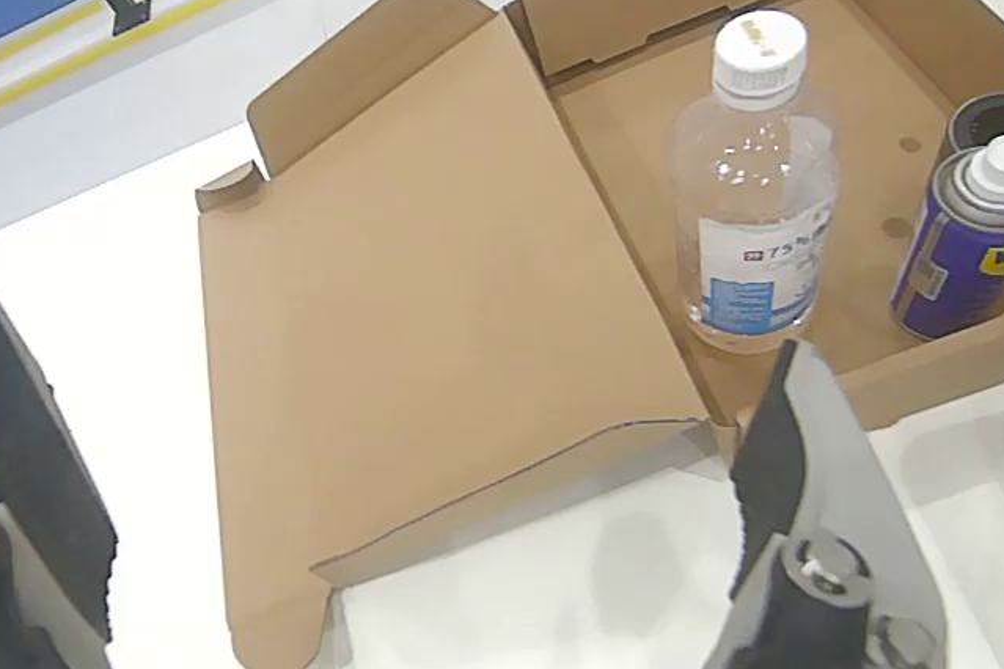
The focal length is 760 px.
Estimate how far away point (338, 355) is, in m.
0.443
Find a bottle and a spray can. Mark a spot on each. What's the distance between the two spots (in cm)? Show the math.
Bottle: at (754, 146), depth ≈ 27.8 cm
Spray can: at (992, 198), depth ≈ 28.3 cm
Difference across the image ≈ 9.9 cm
Depth difference = 28.3 − 27.8 = 0.5 cm
Straight-line distance = √(difference across the image² + depth difference²) = √(9.9² + 0.5²) = 9.9 cm
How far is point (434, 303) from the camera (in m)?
0.420
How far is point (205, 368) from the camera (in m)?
0.502
